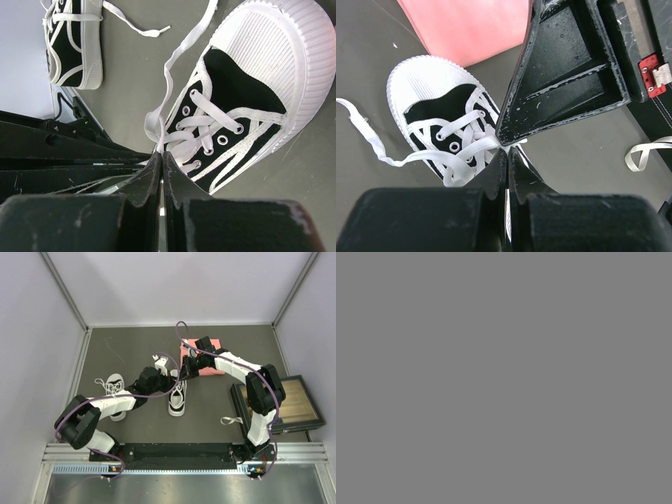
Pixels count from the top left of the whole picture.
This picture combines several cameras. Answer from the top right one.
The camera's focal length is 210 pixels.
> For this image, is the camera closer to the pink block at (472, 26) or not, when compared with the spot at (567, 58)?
no
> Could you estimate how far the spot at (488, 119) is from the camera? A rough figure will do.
20 centimetres
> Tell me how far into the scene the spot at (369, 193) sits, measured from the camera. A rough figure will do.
3 centimetres
